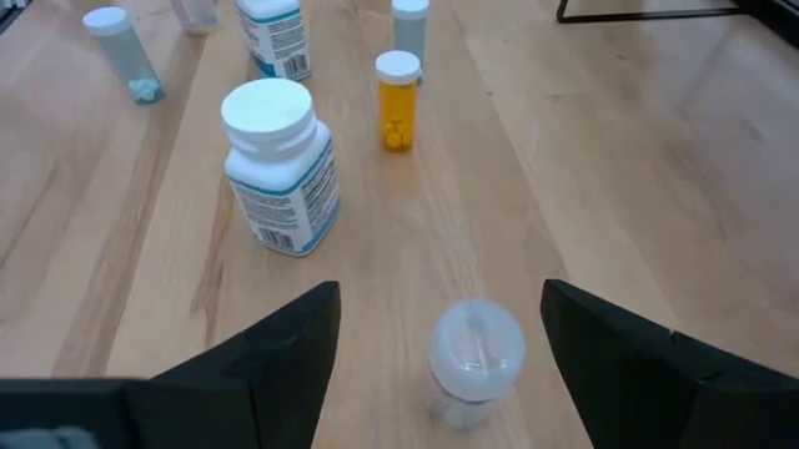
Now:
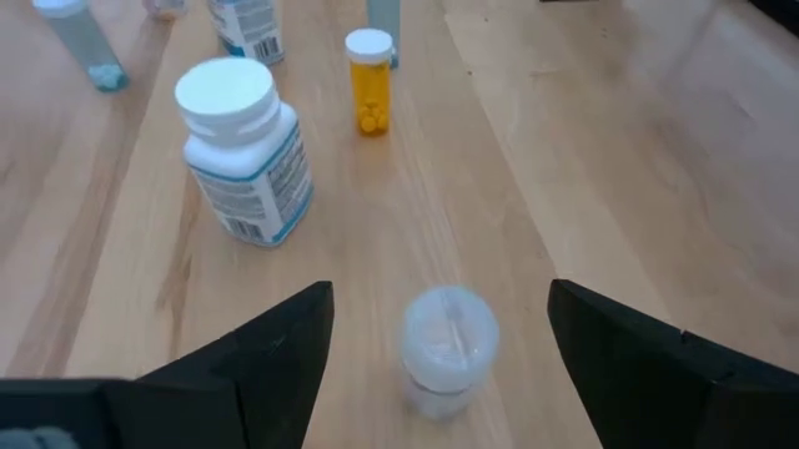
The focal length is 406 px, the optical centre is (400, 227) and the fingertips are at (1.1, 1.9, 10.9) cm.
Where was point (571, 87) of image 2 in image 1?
[589, 110]
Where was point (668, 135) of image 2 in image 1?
[684, 158]
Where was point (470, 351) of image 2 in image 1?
[496, 362]
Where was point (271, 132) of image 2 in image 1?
[307, 149]
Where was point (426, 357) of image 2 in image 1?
[454, 365]
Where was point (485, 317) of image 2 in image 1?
[512, 331]
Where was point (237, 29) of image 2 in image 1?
[269, 47]
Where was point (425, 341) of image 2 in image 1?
[453, 350]
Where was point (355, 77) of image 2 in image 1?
[382, 96]
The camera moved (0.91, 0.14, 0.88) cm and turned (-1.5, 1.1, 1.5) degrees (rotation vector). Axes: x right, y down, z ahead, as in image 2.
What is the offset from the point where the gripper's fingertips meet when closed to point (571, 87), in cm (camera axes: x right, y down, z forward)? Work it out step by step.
Same point in image 1: (589, 110)
Lens distortion: small
Without the rotation = (589, 110) rotated by (1.5, -1.1, -1.5) degrees = (578, 95)
Disparity in y = 95 − 87 = 8 px, too small to triangulate
Depth by eye ≈ 30.4 cm
Right of the camera = (x − centre x) × depth ÷ focal length = (571 − 400) × 30.4 ÷ 406 = 12.8 cm
Down from the camera = (y − centre y) × depth ÷ focal length = (87 − 227) × 30.4 ÷ 406 = -10.5 cm
Offset = (right, down, depth) − fingertips = (12.8, -10.5, 30.4) − (1.1, 1.9, 10.9) = (11.7, -12.4, 19.5) cm
Between the fingers? no
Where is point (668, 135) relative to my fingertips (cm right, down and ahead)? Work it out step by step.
Same point in image 1: (684, 158)
Lens distortion: small
Without the rotation = (684, 158) rotated by (1.5, -1.1, -1.5) degrees = (672, 141)
Disparity in y = 141 − 135 = 6 px, too small to triangulate
Depth by eye ≈ 27.5 cm
Right of the camera ≈ 18.4 cm
Down from the camera ≈ -6.3 cm
Offset = (right, down, depth) − fingertips = (18.4, -6.3, 27.5) − (1.1, 1.9, 10.9) = (17.3, -8.2, 16.6) cm
Between the fingers? no
